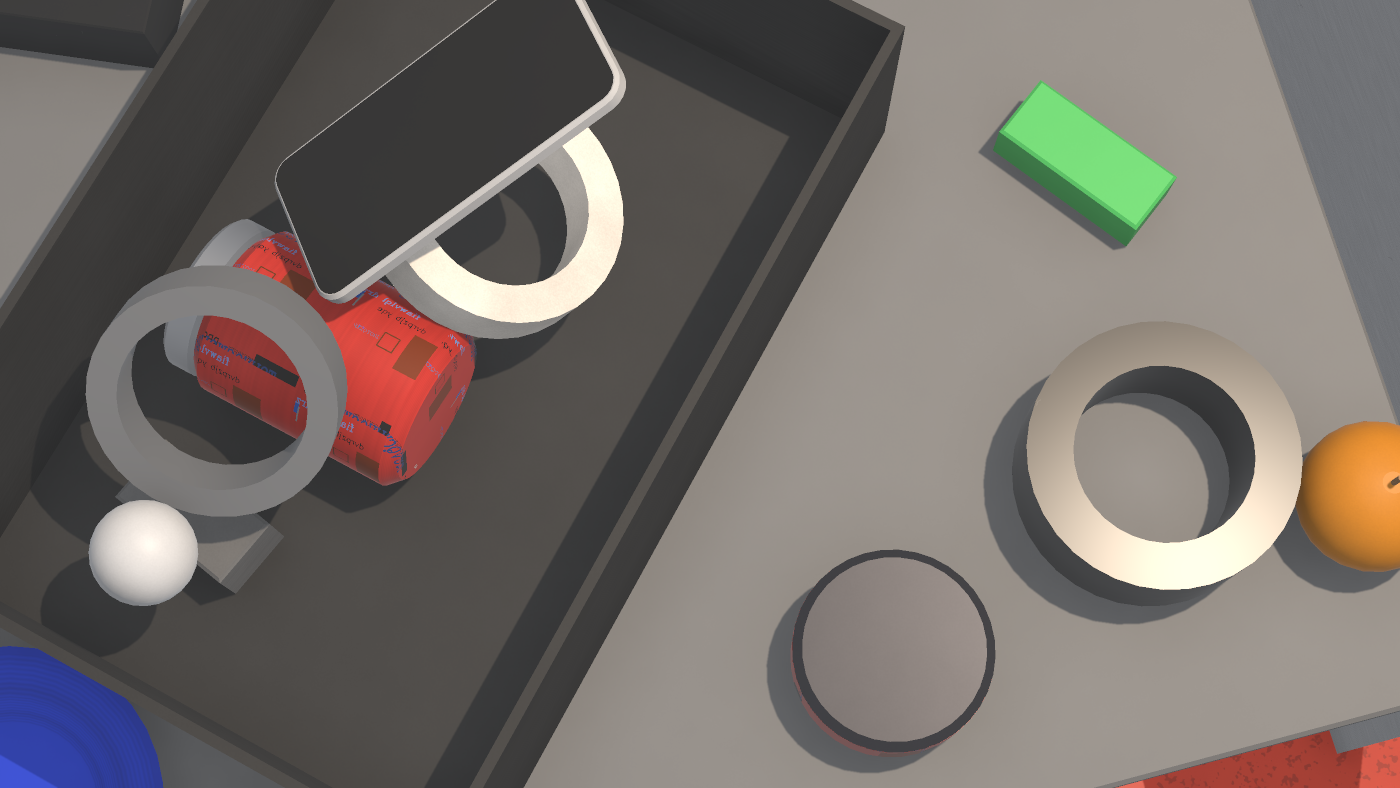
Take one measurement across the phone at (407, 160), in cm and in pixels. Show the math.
True span ≈ 15.3 cm
Endpoints: (297, 241), (596, 23)
Span in pixels = √((596 − 297)² + (241 − 23)²) = 370 px
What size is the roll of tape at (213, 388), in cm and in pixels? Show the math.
True span ≈ 9.9 cm
Endpoints: (104, 334), (331, 447)
Span in pixels = √((331 − 104)² + (447 − 334)²) = 254 px
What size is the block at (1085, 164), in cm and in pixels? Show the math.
True span ≈ 7.5 cm
Endpoints: (1014, 113), (1152, 212)
Span in pixels = √((1152 − 1014)² + (212 − 113)²) = 170 px
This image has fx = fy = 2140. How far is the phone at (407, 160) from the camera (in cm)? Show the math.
Distance = focal length × true span ÷ span in pixels = 2140 × 15.3 ÷ 370 = 88.5 cm
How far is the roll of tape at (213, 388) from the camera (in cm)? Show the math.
Distance = focal length × true span ÷ span in pixels = 2140 × 9.9 ÷ 254 = 83.4 cm
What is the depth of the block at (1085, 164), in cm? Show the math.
Distance = focal length × true span ÷ span in pixels = 2140 × 7.5 ÷ 170 = 94.4 cm
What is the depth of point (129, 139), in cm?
86.8
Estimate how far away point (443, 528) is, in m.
0.940
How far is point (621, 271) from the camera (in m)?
0.967
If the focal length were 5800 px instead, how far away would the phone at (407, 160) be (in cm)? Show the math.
Distance = focal length × true span ÷ span in pixels = 5800 × 15.3 ÷ 370 = 239.8 cm
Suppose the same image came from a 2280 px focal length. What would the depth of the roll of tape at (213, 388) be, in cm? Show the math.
Distance = focal length × true span ÷ span in pixels = 2280 × 9.9 ÷ 254 = 88.9 cm
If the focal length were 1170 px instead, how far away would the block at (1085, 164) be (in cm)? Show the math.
Distance = focal length × true span ÷ span in pixels = 1170 × 7.5 ÷ 170 = 51.6 cm
